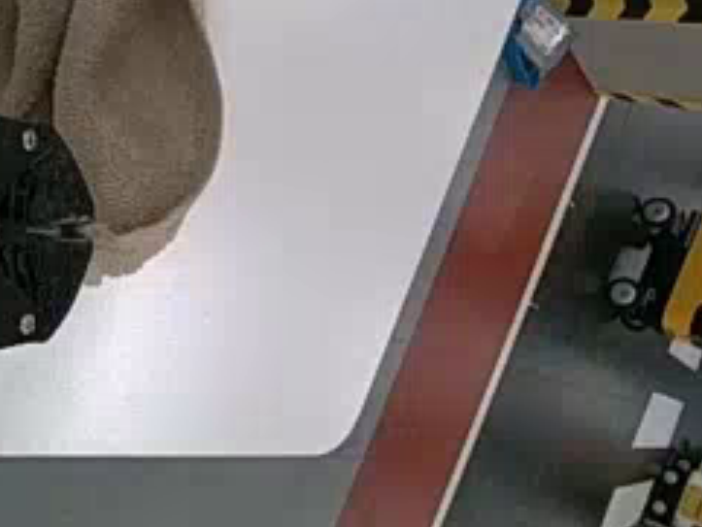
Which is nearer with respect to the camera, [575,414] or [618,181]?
[618,181]

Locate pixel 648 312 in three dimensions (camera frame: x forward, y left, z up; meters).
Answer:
(3.900, -1.750, -0.288)

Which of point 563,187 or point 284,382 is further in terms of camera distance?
point 563,187

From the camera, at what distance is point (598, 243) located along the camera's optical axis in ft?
11.873

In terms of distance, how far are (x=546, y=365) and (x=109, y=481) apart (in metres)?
2.666

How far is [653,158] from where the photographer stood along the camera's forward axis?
12.986ft

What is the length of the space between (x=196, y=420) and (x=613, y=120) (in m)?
3.248

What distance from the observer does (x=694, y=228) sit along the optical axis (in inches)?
152.25

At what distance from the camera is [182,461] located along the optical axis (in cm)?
158.6

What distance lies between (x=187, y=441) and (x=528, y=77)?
6.851 feet

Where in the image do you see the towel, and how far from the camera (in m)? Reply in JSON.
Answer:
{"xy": [126, 68], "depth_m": 0.314}

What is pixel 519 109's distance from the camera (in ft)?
7.903

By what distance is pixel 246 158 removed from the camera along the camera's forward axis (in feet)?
1.272

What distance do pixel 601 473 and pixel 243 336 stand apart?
570.4 cm

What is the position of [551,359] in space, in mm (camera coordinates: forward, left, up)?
(3590, -1091, -523)

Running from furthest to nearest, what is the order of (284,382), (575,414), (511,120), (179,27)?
(575,414), (511,120), (284,382), (179,27)

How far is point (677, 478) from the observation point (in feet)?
25.952

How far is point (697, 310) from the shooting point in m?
3.649
